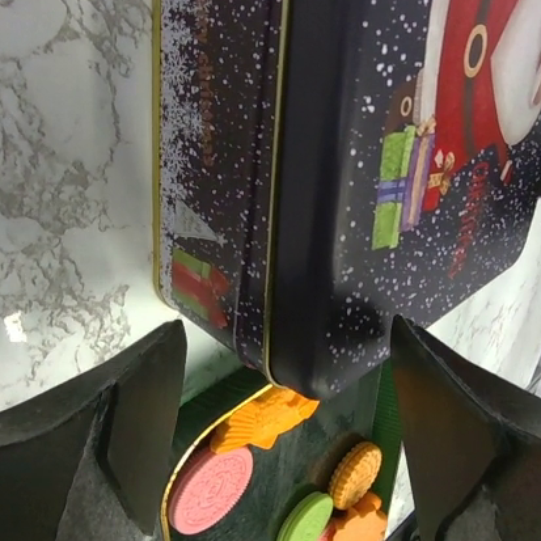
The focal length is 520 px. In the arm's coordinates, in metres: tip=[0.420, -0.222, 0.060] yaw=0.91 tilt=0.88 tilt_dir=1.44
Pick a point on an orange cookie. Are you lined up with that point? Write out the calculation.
Orange cookie: pixel (354, 476)
Spot straight below the gripper: (284, 329)
Offset right in the picture ~ 0.105 m
Offset up in the picture ~ -0.187 m
Picture right, in the arm's axes = (cos(yaw), sin(yaw)) = (cos(0.91), sin(0.91)) = (0.614, 0.790)
Picture up, in the arm's axes = (-sin(yaw), cos(yaw)) = (-0.790, 0.614)
Move = offset right * picture right + offset up * picture up = 0.105 * (0.614, 0.790) + (-0.187) * (-0.790, 0.614) = (0.212, -0.032) m
Goal = tip + move = (0.420, -0.222) + (0.212, -0.032) = (0.632, -0.254) m
Length of the move = sqrt(0.212**2 + (-0.032)**2) = 0.214 m
Lined up (within 0.02 m)? 0.214 >= 0.02, so no
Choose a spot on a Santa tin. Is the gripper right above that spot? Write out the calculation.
Santa tin: pixel (363, 100)
Spot straight below the gripper: (284, 329)
Offset right in the picture ~ 0.003 m
Offset up in the picture ~ 0.067 m
Picture right, in the arm's axes = (cos(yaw), sin(yaw)) = (cos(0.91), sin(0.91)) = (0.614, 0.790)
Picture up, in the arm's axes = (-sin(yaw), cos(yaw)) = (-0.790, 0.614)
Move = offset right * picture right + offset up * picture up = 0.003 * (0.614, 0.790) + 0.067 * (-0.790, 0.614) = (-0.051, 0.044) m
Goal = tip + move = (0.420, -0.222) + (-0.051, 0.044) = (0.369, -0.178) m
Length of the move = sqrt((-0.051)**2 + 0.044**2) = 0.067 m
Lined up (within 0.02 m)? 0.067 >= 0.02, so no
